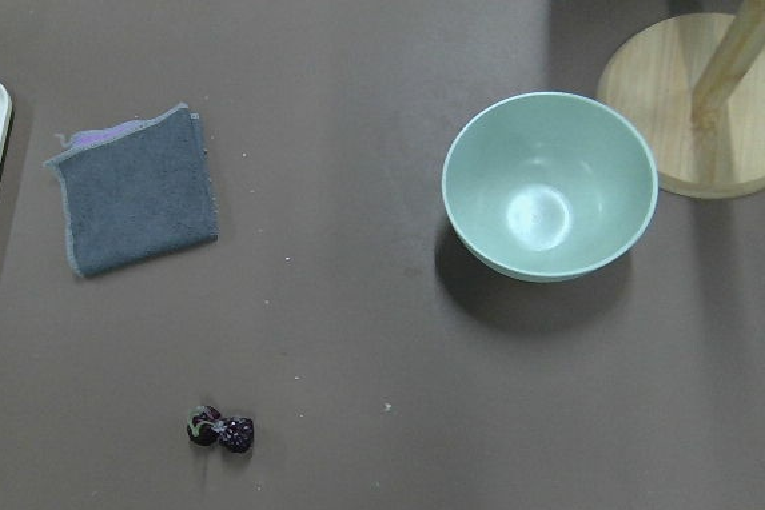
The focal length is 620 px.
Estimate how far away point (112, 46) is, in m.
0.568
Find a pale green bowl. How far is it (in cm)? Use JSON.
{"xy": [549, 176], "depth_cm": 44.6}
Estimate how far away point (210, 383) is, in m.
0.460
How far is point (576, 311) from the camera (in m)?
0.429
